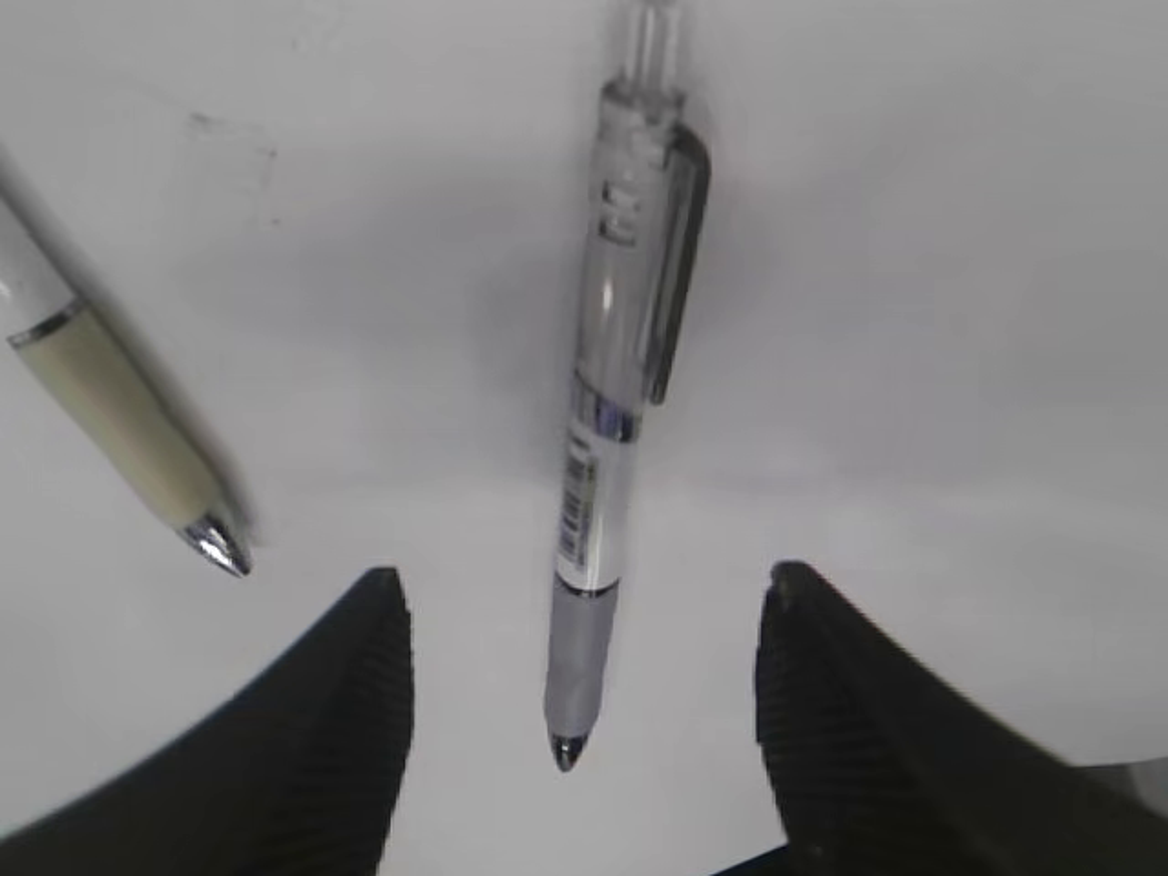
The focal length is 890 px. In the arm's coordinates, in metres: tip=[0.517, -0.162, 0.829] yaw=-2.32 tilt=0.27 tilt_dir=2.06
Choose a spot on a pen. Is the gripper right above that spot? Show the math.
Pen: at (50, 323)
Spot straight below the gripper: (591, 460)
Gap right in the image ≈ -0.081 m
Gap up in the image ≈ 0.020 m
Image right, in the arm's axes = (cos(yaw), sin(yaw)) = (cos(-2.32), sin(-2.32)) = (-0.681, -0.732)
Image up, in the arm's axes = (-sin(yaw), cos(yaw)) = (0.732, -0.681)
Move = gap right · image right + gap up · image up = -0.081 · (-0.681, -0.732) + 0.020 · (0.732, -0.681) = (0.070, 0.046) m
New position = tip + move = (0.517, -0.162) + (0.070, 0.046) = (0.587, -0.116) m
Distance to move = √(0.070² + 0.046²) = 0.084 m
Lined up (within 0.02 m)? 0.084 ≥ 0.02, so no
